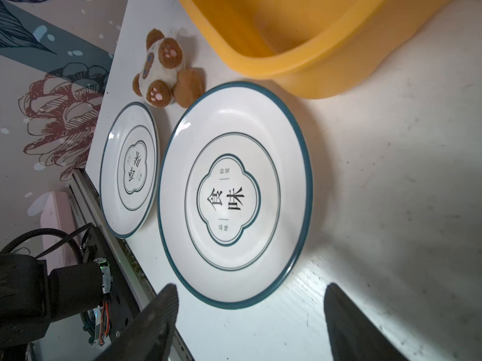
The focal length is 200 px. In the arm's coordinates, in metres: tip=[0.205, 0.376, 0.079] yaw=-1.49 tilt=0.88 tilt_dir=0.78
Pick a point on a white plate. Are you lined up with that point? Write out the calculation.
White plate: pixel (235, 186)
Spot straight below the gripper: (292, 271)
Offset right in the picture: about -0.059 m
Offset up in the picture: about 0.057 m
Picture right, in the arm's axes = (cos(yaw), sin(yaw)) = (cos(-1.49), sin(-1.49)) = (0.081, -0.997)
Picture up, in the arm's axes = (-sin(yaw), cos(yaw)) = (0.997, 0.081)
Move = offset right * picture right + offset up * picture up = -0.059 * (0.081, -0.997) + 0.057 * (0.997, 0.081) = (0.052, 0.063) m
New position = tip + move = (0.205, 0.376) + (0.052, 0.063) = (0.257, 0.439) m
Distance to move = sqrt(0.052^2 + 0.063^2) = 0.082 m
Lined up (within 0.02 m)? 0.082 >= 0.02, so no
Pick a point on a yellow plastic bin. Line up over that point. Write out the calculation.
Yellow plastic bin: pixel (315, 45)
Spot straight below the gripper: (292, 271)
Offset right in the picture: about 0.041 m
Offset up in the picture: about 0.093 m
Picture right, in the arm's axes = (cos(yaw), sin(yaw)) = (cos(-1.49), sin(-1.49)) = (0.081, -0.997)
Picture up, in the arm's axes = (-sin(yaw), cos(yaw)) = (0.997, 0.081)
Move = offset right * picture right + offset up * picture up = 0.041 * (0.081, -0.997) + 0.093 * (0.997, 0.081) = (0.096, -0.033) m
New position = tip + move = (0.205, 0.376) + (0.096, -0.033) = (0.301, 0.343) m
Distance to move = sqrt(0.096^2 + (-0.033)^2) = 0.102 m
Lined up already (within 0.02 m)? 0.102 >= 0.02, so no
